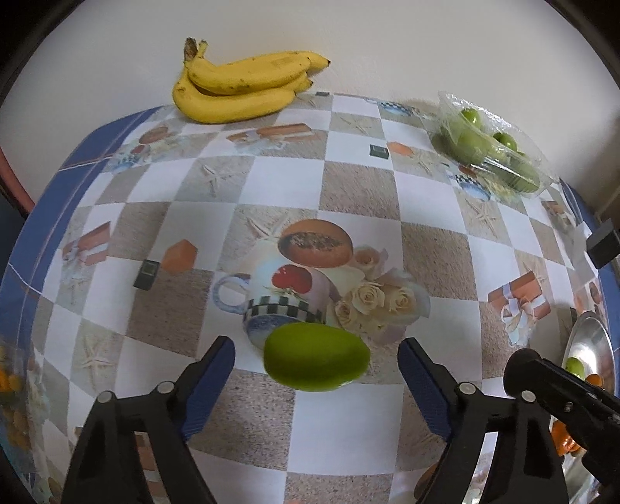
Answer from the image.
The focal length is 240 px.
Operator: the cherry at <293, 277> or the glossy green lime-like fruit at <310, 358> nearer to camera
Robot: glossy green lime-like fruit
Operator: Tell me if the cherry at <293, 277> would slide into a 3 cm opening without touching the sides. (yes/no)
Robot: yes
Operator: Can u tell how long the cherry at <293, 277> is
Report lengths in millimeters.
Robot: 26
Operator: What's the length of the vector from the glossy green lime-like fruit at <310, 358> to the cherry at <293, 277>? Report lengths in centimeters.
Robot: 6.5
